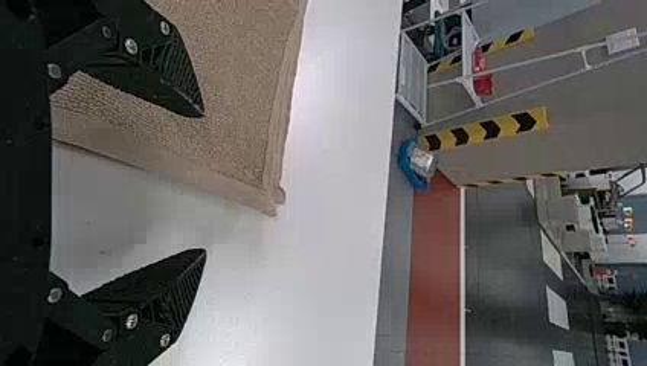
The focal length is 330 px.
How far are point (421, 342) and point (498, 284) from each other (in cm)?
188.9

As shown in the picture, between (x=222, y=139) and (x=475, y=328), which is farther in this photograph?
(x=475, y=328)

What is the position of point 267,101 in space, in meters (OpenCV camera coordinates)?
(-0.052, -0.069, 0.284)

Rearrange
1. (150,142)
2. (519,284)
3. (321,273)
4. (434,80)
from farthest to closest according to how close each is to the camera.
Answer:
(519,284), (434,80), (321,273), (150,142)

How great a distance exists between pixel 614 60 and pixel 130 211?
2126mm

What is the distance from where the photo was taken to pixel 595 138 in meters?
1.93

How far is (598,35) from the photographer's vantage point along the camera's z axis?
1821 millimetres

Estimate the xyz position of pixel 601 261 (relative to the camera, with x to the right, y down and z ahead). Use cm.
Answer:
(938.0, 274.7, 1125.7)

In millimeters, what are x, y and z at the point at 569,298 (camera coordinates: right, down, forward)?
(5488, 2654, 7459)

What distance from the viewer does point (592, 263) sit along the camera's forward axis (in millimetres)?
10887

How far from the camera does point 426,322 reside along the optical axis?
2.15m

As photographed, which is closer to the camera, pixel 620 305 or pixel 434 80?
pixel 434 80

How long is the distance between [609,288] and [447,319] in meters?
12.99

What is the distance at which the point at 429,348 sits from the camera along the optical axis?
7.023 feet

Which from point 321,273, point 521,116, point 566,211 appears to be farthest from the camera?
point 566,211

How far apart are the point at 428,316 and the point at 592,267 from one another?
12.10m

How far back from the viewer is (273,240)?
0.28 meters

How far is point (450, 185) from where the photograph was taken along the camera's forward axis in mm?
2826

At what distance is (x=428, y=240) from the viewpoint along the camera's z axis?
2341mm

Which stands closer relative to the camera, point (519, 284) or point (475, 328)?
point (475, 328)

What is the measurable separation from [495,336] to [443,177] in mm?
1738

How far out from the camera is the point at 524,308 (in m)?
4.20

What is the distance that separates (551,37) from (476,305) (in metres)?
2.18
